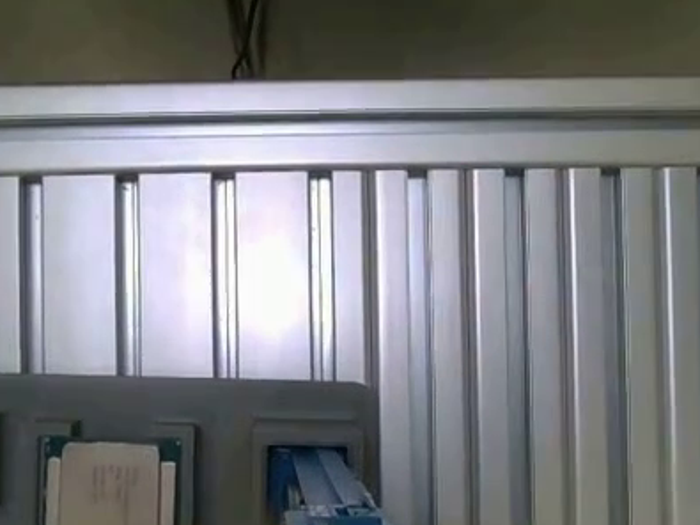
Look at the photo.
Find which of the point at x=390, y=27 and the point at x=699, y=323 lies farther from the camera. -> point at x=390, y=27
does the point at x=346, y=39 sit further than 0.8 metres away from the lens
Write 1 for yes and 0 for no. -> 1
Report the depth value at the point at x=668, y=132. (in metres) -> 0.304
How far back from the lens is the point at x=146, y=492? (in metres) -> 0.245
How far off is the point at x=481, y=463 from whoever took this picture? (in metres) -> 0.279
Please report the distance between the lens and the point at x=181, y=29. (in metres) -> 1.139
